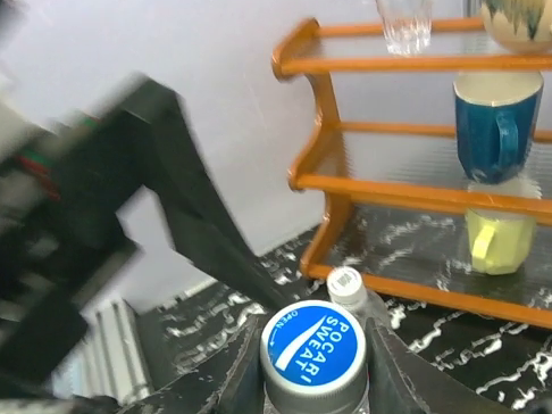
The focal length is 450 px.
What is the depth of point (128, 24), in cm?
51.8
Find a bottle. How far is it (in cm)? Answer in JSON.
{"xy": [349, 294], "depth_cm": 37.3}
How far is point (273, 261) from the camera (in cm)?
72.2
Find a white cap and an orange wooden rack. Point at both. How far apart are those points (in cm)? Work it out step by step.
White cap: at (314, 341), depth ≈ 11.9 cm
Orange wooden rack: at (297, 57), depth ≈ 51.4 cm
Gap in the image plane ≈ 26.5 cm
Depth gap = 51.4 − 11.9 = 39.5 cm
Total distance = √(gap in the image plane² + depth gap²) = √(26.5² + 39.5²) = 47.6 cm
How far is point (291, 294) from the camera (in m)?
0.667
